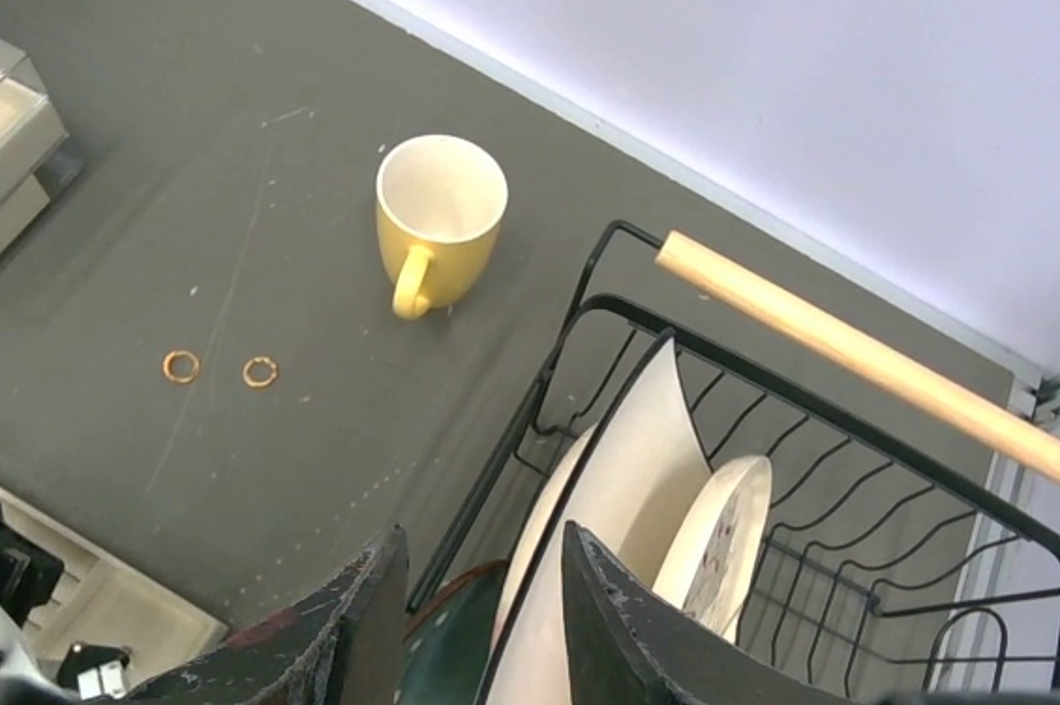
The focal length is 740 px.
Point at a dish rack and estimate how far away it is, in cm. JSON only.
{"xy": [875, 600], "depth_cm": 52.0}
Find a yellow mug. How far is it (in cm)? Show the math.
Location: (441, 188)
Edge pixels: (442, 135), (442, 306)
Size in pixels = 306 - 135 = 171 px
Physical size ≈ 11.1 cm
Depth = focal length × physical size / size in pixels = 740 × 11.1 / 171 = 48.0 cm
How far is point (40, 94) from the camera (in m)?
0.46
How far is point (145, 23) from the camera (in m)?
0.58
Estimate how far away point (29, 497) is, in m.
0.45
